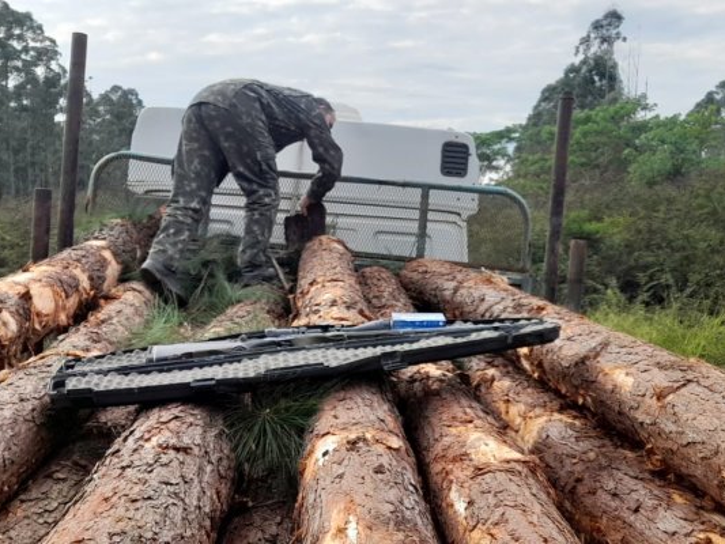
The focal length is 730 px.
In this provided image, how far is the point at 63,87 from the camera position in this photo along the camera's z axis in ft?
117

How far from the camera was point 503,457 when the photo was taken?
2.43 metres

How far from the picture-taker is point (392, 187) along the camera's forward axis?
20.5 ft

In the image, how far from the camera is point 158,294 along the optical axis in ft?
16.5

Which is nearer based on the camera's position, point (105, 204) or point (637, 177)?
point (105, 204)

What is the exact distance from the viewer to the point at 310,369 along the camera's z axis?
278 centimetres

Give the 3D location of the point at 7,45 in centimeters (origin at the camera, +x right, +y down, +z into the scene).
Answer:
(-1584, -1011, 3307)

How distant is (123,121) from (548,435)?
41.1 meters

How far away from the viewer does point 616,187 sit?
19.9 m

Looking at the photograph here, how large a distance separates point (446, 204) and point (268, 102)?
70.5 inches

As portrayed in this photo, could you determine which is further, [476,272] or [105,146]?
[105,146]

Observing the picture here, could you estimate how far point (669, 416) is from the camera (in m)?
2.59

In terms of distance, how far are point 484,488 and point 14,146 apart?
3592 centimetres

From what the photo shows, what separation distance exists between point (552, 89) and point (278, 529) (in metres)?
43.7

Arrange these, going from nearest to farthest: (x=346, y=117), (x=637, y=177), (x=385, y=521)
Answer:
(x=385, y=521), (x=346, y=117), (x=637, y=177)

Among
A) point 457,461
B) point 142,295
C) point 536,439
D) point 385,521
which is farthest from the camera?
point 142,295

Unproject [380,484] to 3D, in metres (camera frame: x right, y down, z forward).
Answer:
(0.05, 0.62, 2.14)

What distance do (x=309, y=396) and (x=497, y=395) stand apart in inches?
38.0

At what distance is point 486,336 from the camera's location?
10.1ft

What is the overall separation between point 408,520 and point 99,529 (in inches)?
31.5

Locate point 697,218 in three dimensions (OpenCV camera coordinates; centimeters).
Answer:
(591, -95, 1282)

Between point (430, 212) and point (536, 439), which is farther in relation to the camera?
point (430, 212)

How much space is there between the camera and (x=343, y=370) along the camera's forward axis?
9.28 feet
